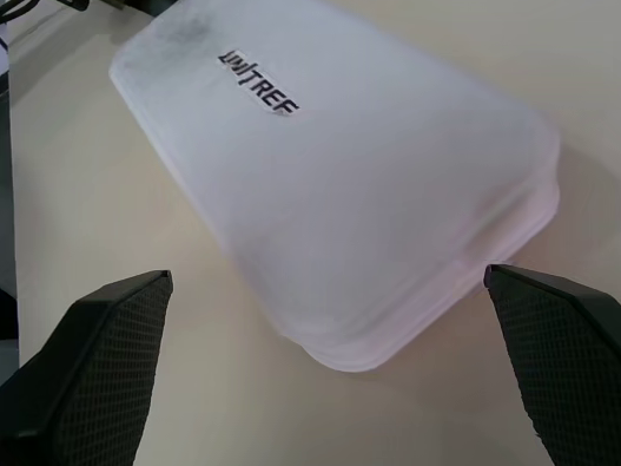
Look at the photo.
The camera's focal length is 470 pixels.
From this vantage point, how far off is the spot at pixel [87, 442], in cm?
5.9 centimetres
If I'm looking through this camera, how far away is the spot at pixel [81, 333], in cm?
6.5 centimetres
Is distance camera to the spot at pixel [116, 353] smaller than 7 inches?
yes
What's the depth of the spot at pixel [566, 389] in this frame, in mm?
74 millimetres
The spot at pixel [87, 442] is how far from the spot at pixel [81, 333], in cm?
1.5 centimetres
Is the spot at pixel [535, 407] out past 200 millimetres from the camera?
no
